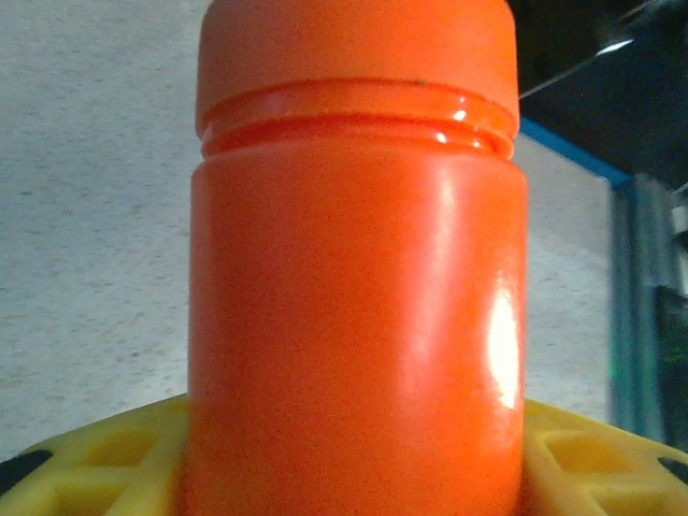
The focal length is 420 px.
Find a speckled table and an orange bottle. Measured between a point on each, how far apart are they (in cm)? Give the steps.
Speckled table: at (97, 215), depth ≈ 31.3 cm
Orange bottle: at (355, 323), depth ≈ 5.1 cm
Gap across the image ≈ 19.1 cm
Depth gap = 31.3 − 5.1 = 26.2 cm
Total distance = √(gap across the image² + depth gap²) = √(19.1² + 26.2²) = 32.4 cm
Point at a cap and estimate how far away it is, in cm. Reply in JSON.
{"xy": [355, 47], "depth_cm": 5.3}
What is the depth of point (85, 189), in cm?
32.2
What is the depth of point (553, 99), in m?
0.572
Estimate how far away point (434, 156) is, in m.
0.053
